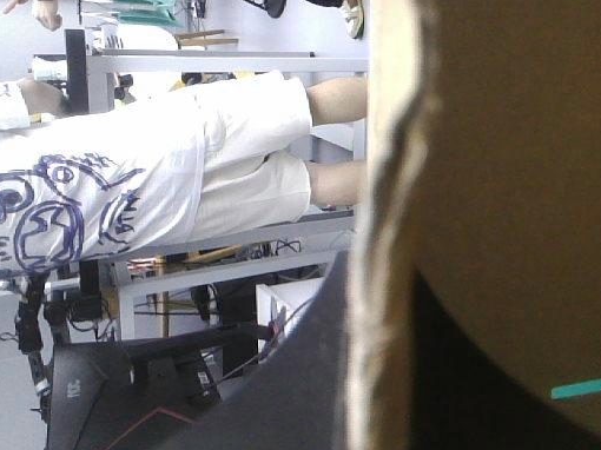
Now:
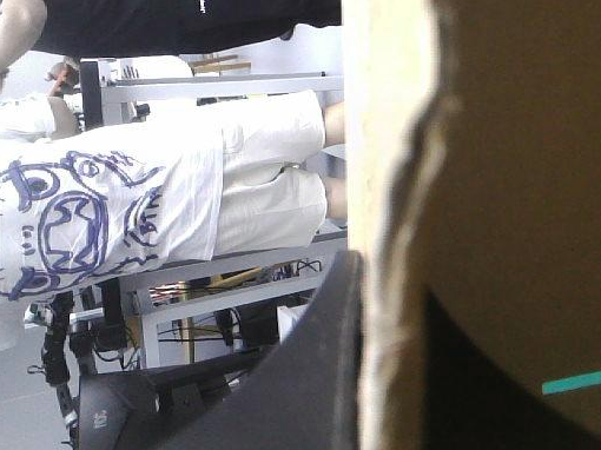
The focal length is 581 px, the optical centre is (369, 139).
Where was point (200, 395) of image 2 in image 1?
[176, 368]
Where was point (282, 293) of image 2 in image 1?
[261, 272]
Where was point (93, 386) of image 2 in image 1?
[67, 356]
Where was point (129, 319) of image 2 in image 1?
[105, 291]
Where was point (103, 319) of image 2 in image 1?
[78, 290]
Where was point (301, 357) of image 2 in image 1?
on the gripper
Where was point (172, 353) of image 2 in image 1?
[147, 326]
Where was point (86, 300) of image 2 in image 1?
[62, 272]
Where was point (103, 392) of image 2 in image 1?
[77, 362]
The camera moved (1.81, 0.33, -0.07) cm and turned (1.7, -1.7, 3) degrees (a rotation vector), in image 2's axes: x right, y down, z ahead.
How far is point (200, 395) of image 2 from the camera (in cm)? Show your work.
Same point in image 1: (176, 368)
Lens distortion: small
Corrected for the turn = (176, 368) rotated by (-1.7, 1.7, -3) degrees = (205, 395)
Parallax in x = 205 - 200 = 5 px, too small to triangulate
Depth ≈ 198.0 cm
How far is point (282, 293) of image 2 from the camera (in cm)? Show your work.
Same point in image 1: (261, 272)
Lens distortion: small
Corrected for the turn = (261, 272) rotated by (-1.7, 1.7, -3) degrees = (286, 295)
Parallax in x = 286 - 282 = 4 px, too small to triangulate
Depth ≈ 321.5 cm
